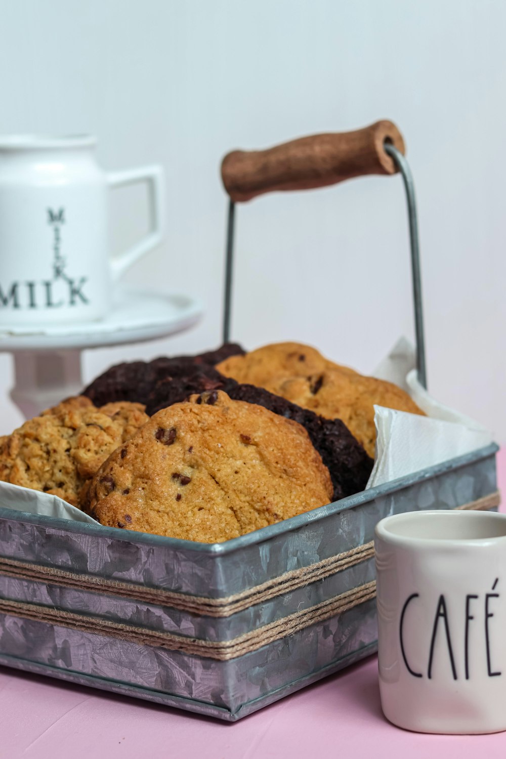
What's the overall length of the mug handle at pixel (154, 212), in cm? Approx. 6.7 centimeters.
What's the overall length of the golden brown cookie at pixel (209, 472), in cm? Approx. 8.9 centimeters.
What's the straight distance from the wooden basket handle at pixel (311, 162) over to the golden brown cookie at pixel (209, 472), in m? Approx. 0.212 meters.
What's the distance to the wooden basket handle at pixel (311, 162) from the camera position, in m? Approx. 0.764 meters.
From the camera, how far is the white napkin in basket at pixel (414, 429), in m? Approx. 0.656 meters.
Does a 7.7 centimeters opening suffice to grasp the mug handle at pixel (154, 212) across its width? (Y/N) Y.
